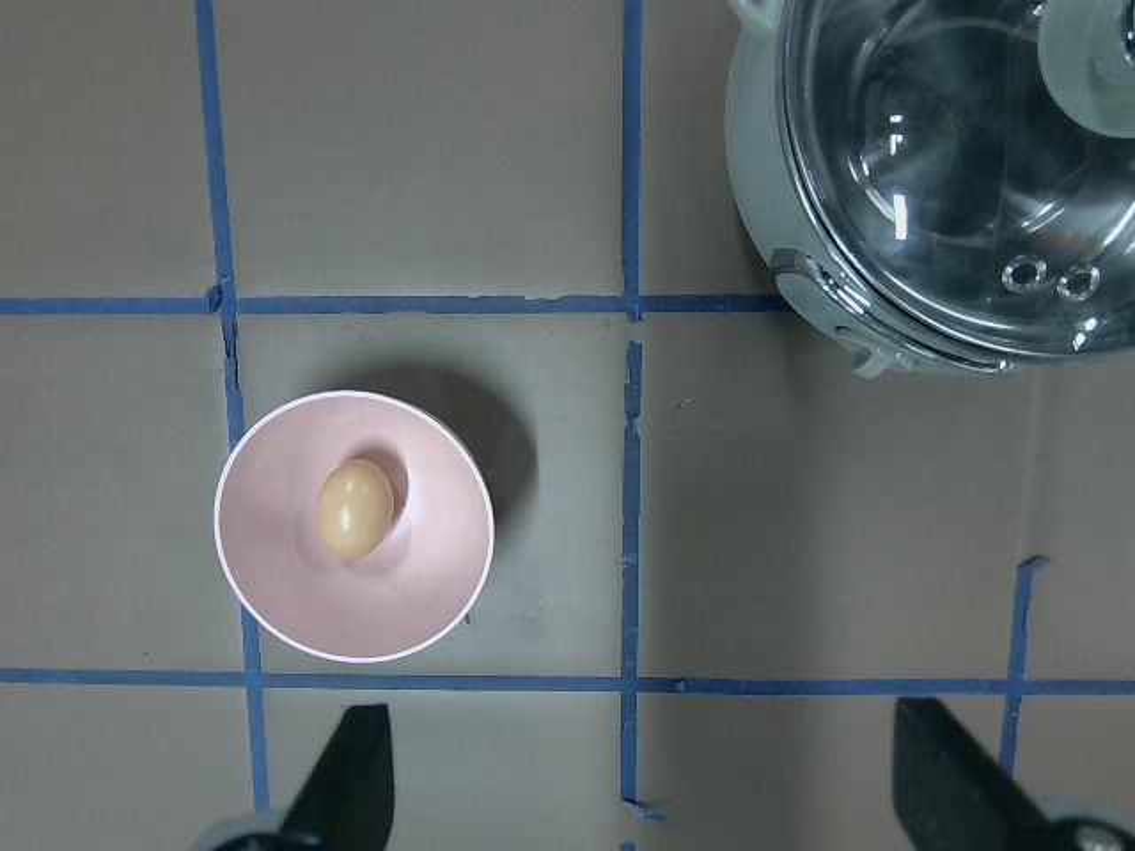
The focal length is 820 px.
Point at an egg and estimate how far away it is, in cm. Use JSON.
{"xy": [357, 497], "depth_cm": 46.3}
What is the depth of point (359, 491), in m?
0.464
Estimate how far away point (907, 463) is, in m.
0.490
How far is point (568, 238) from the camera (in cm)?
47.3
